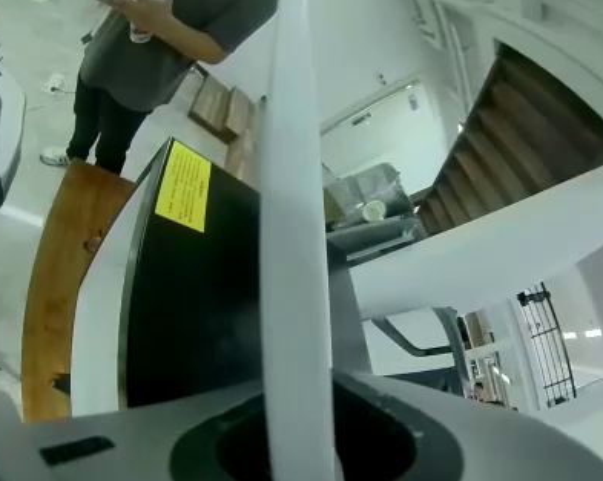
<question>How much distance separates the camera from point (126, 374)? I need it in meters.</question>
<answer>0.109</answer>
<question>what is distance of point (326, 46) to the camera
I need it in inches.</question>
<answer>93.5</answer>
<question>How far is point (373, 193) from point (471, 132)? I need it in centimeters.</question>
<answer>127.9</answer>
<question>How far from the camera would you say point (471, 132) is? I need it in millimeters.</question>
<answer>1980</answer>
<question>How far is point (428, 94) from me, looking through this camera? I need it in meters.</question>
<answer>2.867</answer>
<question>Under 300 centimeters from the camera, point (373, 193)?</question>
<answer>yes</answer>
